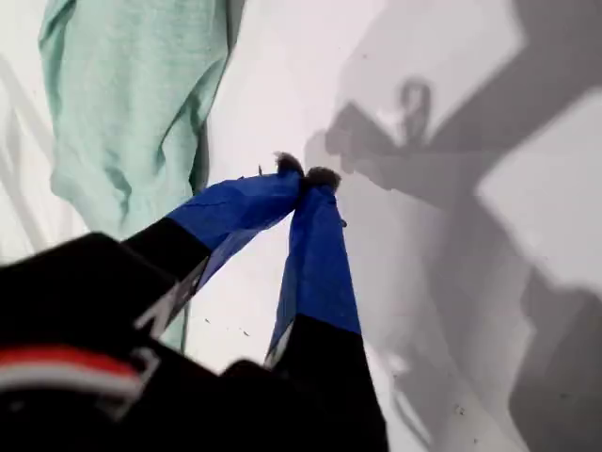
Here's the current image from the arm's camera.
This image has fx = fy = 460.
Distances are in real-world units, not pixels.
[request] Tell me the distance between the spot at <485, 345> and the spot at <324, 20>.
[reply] 13.2cm
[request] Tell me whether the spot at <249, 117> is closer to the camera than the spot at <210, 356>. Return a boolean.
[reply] true
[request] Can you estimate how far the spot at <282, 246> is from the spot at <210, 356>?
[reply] 10.9cm
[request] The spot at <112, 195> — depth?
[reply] 28.8cm
